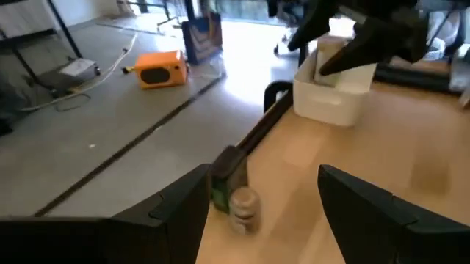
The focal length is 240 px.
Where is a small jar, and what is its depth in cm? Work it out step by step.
Position in the image: (245, 204)
Edges: (230, 210), (260, 210)
Span in pixels = 260 - 230 = 30 px
Actual span ≈ 3.7 cm
Depth = focal length · actual span / span in pixels = 240 · 3.7 / 30 = 29.6 cm
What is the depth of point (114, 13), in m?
4.74
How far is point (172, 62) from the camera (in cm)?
234.9
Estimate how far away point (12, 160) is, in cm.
176.6
